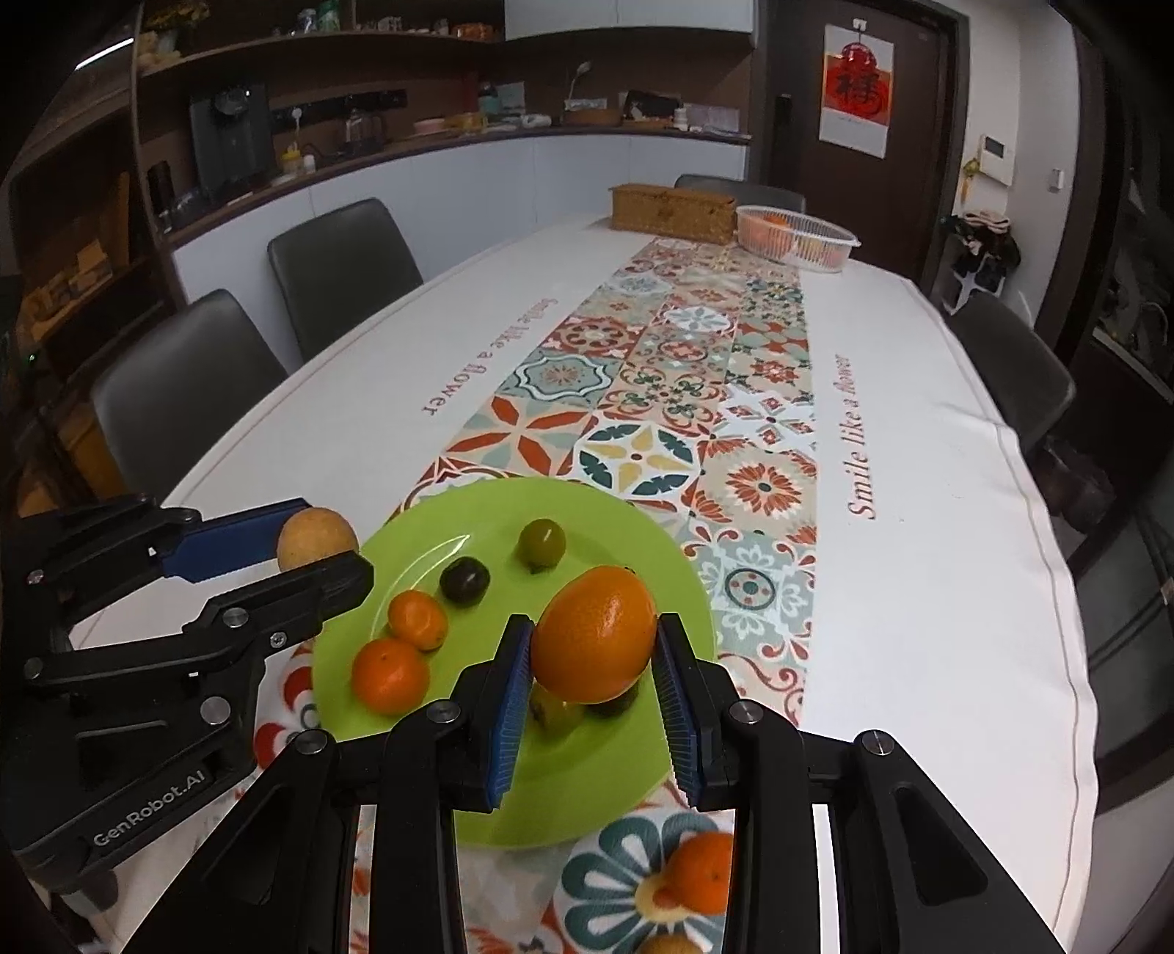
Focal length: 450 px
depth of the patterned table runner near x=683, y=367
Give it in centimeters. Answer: 43 cm.
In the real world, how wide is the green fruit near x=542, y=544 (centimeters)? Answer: 3 cm.
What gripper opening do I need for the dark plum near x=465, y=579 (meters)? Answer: 0.03 m.
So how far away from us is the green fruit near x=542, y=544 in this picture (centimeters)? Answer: 25 cm.
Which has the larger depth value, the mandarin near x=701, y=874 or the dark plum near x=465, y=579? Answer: The dark plum.
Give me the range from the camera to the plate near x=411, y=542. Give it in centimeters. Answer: 27 cm.
